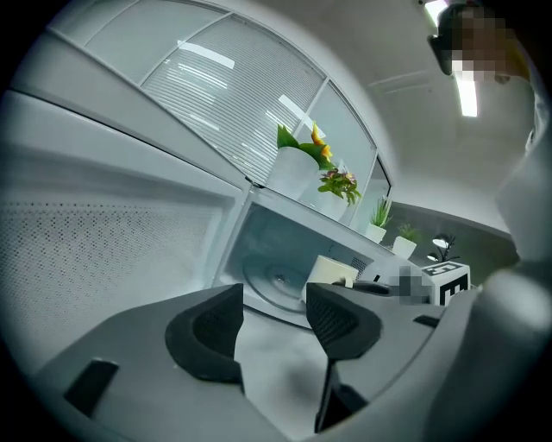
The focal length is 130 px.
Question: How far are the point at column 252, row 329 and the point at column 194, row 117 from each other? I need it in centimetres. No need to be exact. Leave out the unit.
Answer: 98

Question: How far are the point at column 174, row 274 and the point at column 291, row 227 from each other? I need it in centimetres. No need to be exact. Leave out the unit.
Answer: 41

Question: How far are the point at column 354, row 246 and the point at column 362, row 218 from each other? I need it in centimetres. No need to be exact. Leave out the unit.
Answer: 176

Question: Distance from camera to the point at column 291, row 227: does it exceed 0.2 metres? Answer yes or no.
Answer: yes

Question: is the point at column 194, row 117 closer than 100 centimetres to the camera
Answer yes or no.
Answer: yes

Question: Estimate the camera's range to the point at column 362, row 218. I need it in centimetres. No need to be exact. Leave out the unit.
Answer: 164

